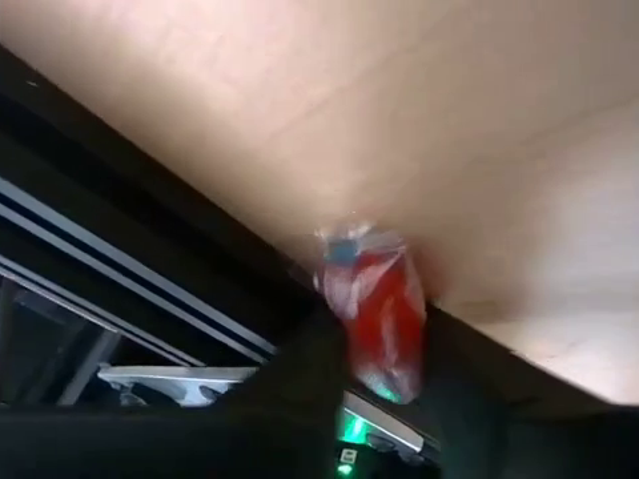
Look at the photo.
(1) How far is the small red wrapped sweet at (372, 313) from where the picture was taken in millimeters? Digits only.
Solution: 80
(2) How far is the surface at (265, 127) from where the picture was taken in millimeters? Digits only.
Solution: 66
(3) How far is the surface at (633, 381) from where the picture was taken in millimeters? Digits only.
Solution: 86
(4) How far is the surface at (478, 433) from where the picture was taken in millimeters? Digits only.
Solution: 65
(5) How far is the surface at (260, 382) from where the picture was taken in millimeters? Digits only.
Solution: 65
(6) How far is the surface at (159, 238) from where the picture was taken in millimeters? Digits only.
Solution: 89
